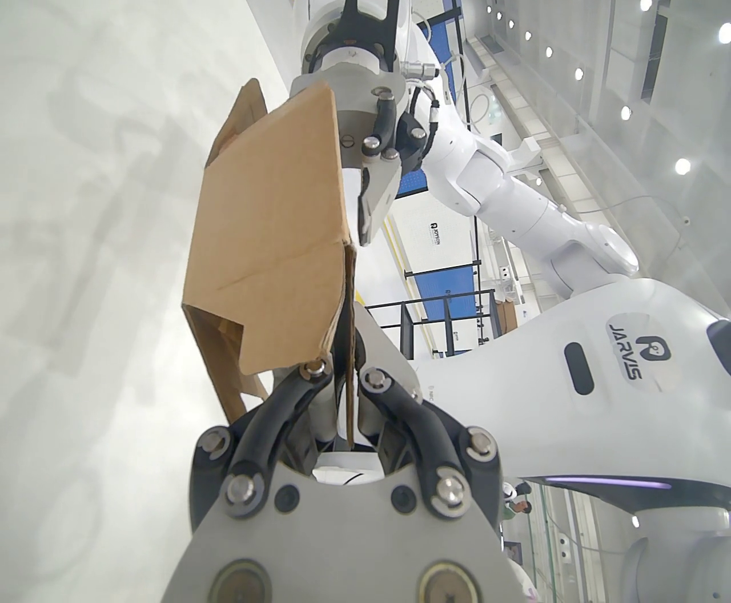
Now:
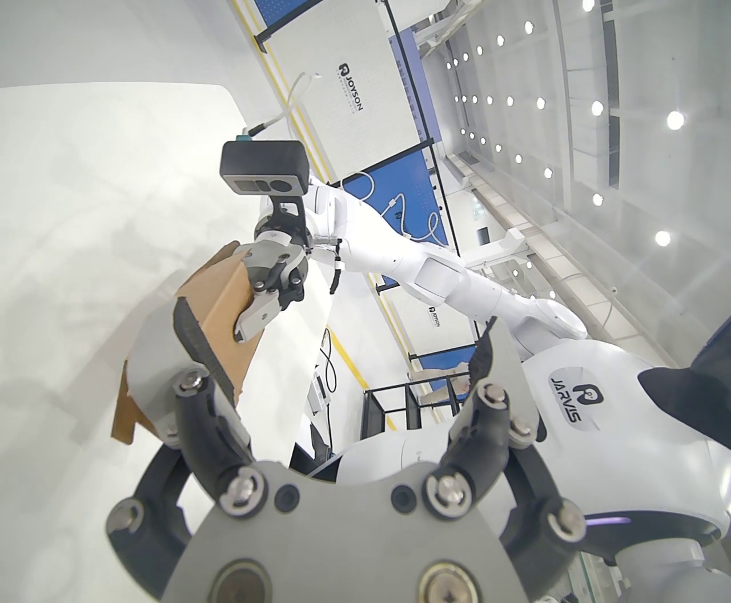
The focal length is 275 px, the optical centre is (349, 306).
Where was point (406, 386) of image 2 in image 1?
[402, 304]
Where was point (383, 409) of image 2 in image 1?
[379, 325]
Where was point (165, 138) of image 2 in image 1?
out of view
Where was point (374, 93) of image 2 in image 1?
out of view
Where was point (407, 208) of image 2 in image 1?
hidden
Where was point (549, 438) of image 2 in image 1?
[597, 392]
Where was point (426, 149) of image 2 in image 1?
[450, 23]
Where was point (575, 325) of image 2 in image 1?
[627, 257]
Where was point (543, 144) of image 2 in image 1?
[579, 37]
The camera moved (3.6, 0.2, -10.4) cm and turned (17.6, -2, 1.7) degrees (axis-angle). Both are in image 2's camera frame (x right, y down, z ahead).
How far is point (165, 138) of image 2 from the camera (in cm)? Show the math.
In image 1: out of view, so can't triangulate
Depth by eye ≈ 39.1 cm
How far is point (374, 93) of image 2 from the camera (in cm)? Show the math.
In image 1: out of view, so can't triangulate
Depth by eye ≈ 241.5 cm
